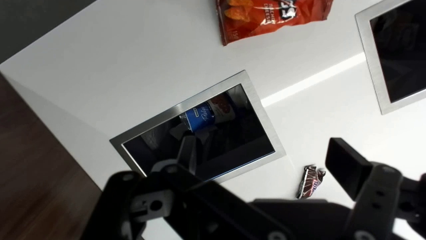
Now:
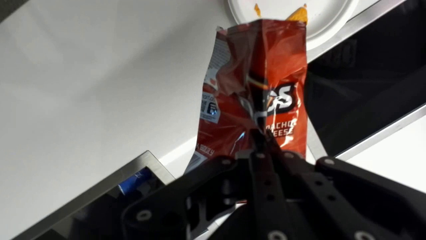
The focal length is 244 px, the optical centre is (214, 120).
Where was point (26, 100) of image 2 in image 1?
[169, 14]
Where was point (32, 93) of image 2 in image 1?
[174, 9]
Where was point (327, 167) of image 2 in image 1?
on the gripper
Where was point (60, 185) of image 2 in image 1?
[173, 89]
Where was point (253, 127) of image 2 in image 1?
moved
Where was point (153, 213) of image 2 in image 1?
on the gripper
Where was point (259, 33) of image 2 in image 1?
out of view
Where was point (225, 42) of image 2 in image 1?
out of view
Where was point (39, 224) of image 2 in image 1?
[150, 120]
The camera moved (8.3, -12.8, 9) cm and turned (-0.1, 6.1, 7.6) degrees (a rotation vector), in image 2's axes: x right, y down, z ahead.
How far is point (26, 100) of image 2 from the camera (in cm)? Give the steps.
Match in image 1: (169, 14)
Lens distortion: small
With the camera's turn undone = (169, 14) rotated by (0.1, -6.1, -7.6) degrees = (127, 19)
Parallax in x = 127 - 26 = 101 px
Pixels from centre = 127 - 214 = -87 px
Depth = (focal length * move right - pixels from centre * move ahead) / parallax = (244 * 8.3 - (-87) * 9) / 101 = (2025.2 - (-783)) / 101 = 2808.2 / 101 = 27.8 cm
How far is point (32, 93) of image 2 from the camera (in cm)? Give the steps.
Match in image 1: (174, 9)
Lens distortion: small
With the camera's turn undone = (174, 9) rotated by (0.1, -6.1, -7.6) degrees = (132, 14)
Parallax in x = 132 - 32 = 100 px
Pixels from centre = 132 - 214 = -82 px
Depth = (focal length * move right - pixels from centre * move ahead) / parallax = (244 * 8.3 - (-82) * 9) / 100 = (2025.2 - (-738)) / 100 = 2763.2 / 100 = 27.6 cm
